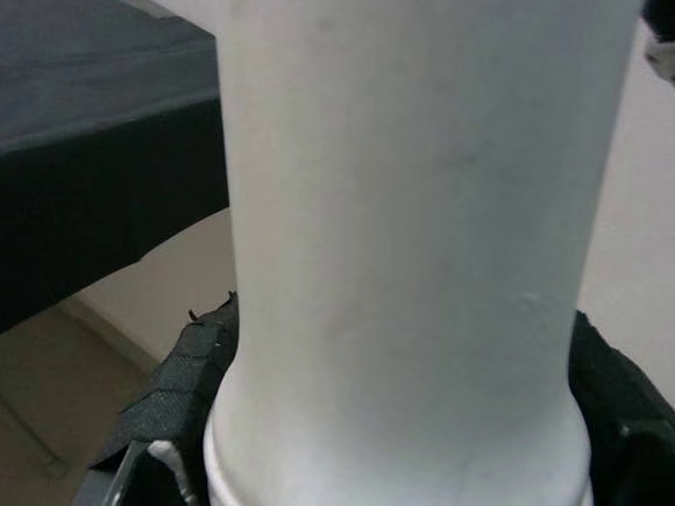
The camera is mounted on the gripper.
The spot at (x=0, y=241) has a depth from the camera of 9.8 inches.
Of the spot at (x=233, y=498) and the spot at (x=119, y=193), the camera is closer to the spot at (x=233, y=498).
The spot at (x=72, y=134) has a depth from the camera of 10.8 inches.
